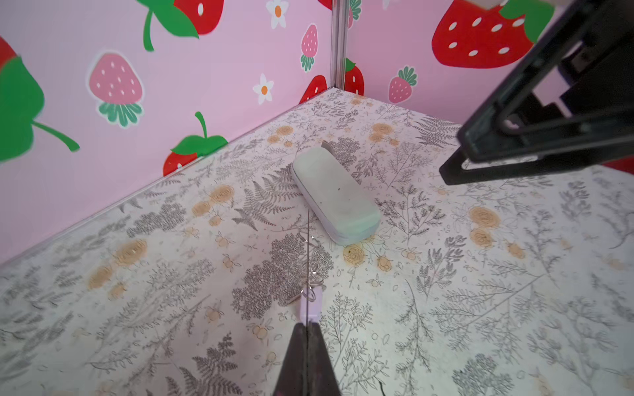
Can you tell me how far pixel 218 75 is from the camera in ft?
1.456

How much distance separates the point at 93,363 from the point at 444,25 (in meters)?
0.767

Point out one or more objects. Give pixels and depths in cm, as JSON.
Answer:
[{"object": "pale grey-green oblong case", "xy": [334, 195], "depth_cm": 30.0}]

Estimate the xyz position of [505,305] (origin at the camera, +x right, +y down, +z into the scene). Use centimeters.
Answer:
(22.1, 10.1, 24.5)

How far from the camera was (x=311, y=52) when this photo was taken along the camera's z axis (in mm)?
595

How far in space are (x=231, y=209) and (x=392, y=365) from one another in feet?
0.937

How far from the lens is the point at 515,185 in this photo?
1.196 ft

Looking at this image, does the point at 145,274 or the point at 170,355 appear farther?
the point at 145,274

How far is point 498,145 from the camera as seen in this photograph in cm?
8.6

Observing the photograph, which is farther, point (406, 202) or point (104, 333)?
point (406, 202)

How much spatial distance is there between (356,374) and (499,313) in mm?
171

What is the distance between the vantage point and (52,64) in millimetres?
288

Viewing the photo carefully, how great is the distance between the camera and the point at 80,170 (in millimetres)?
349

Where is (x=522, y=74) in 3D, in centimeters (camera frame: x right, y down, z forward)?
(7.8, -4.6, 8.1)

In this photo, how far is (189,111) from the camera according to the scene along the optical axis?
0.431 metres

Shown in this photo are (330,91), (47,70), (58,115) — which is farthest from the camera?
(330,91)

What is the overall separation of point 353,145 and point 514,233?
0.954 feet

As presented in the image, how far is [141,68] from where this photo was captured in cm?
35.4
